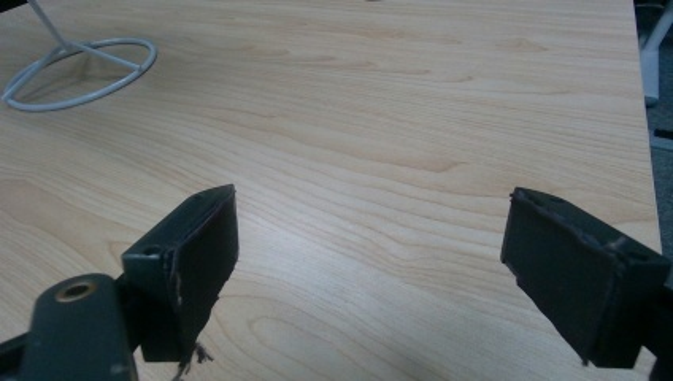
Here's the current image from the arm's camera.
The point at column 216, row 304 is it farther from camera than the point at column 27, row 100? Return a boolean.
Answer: False
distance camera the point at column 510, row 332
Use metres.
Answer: Close to 0.134 m.
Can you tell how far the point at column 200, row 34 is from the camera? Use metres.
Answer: Looks like 0.381 m.
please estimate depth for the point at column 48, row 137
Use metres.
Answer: Approximately 0.266 m.
